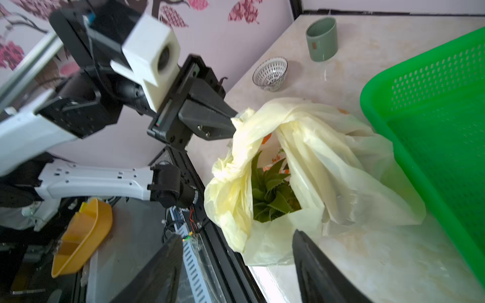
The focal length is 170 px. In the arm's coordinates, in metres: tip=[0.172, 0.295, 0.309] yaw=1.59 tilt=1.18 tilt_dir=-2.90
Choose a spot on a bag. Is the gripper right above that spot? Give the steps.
Bag: at (324, 152)
Where the gripper would land: (276, 257)
Error right in the picture: about 0.058 m
Error up in the picture: about 0.062 m
Picture right, in the arm's axes = (cos(yaw), sin(yaw)) = (cos(1.59), sin(1.59)) = (-0.019, 1.000)
Picture up, in the arm's axes = (-sin(yaw), cos(yaw)) = (-1.000, -0.019)
Move = error right * picture right + error up * picture up = 0.058 * (-0.019, 1.000) + 0.062 * (-1.000, -0.019) = (-0.063, 0.057) m
Goal = tip + move = (0.172, 0.295) + (-0.063, 0.057) = (0.109, 0.352) m
Distance to move = sqrt((-0.063)^2 + 0.057^2) = 0.085 m
Lined up (within 0.02 m)? 0.085 >= 0.02, so no
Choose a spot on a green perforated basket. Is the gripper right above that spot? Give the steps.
Green perforated basket: at (423, 100)
Where the gripper would land: (276, 257)
Error right in the picture: about 0.265 m
Error up in the picture: about 0.250 m
Picture right, in the arm's axes = (cos(yaw), sin(yaw)) = (cos(1.59), sin(1.59)) = (-0.019, 1.000)
Picture up, in the arm's axes = (-sin(yaw), cos(yaw)) = (-1.000, -0.019)
Move = error right * picture right + error up * picture up = 0.265 * (-0.019, 1.000) + 0.250 * (-1.000, -0.019) = (-0.255, 0.260) m
Goal = tip + move = (0.172, 0.295) + (-0.255, 0.260) = (-0.083, 0.555) m
Distance to move = sqrt((-0.255)^2 + 0.260^2) = 0.364 m
Lined up (within 0.02 m)? 0.364 >= 0.02, so no
